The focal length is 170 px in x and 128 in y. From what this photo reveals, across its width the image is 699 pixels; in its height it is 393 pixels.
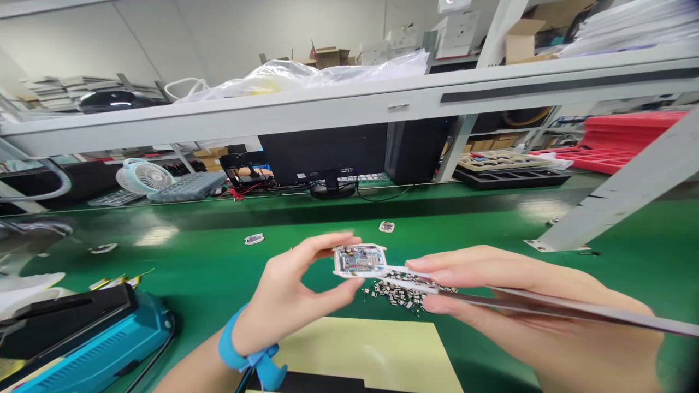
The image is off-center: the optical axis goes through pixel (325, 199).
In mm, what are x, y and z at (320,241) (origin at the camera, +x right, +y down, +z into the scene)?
(-4, 45, 138)

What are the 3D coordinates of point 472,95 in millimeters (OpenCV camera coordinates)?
(174, -163, 199)

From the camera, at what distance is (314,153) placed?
0.64 meters

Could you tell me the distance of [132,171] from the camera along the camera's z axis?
753mm

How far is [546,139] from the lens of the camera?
2283 millimetres

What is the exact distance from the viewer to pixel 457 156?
2.048 feet

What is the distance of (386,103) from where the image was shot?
20.4 cm

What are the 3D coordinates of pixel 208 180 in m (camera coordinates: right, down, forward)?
(-0.617, -0.134, 0.895)

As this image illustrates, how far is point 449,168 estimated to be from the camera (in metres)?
0.67

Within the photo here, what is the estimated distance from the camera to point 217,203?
842mm

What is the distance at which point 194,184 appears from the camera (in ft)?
2.87

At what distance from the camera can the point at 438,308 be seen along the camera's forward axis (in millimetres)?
91
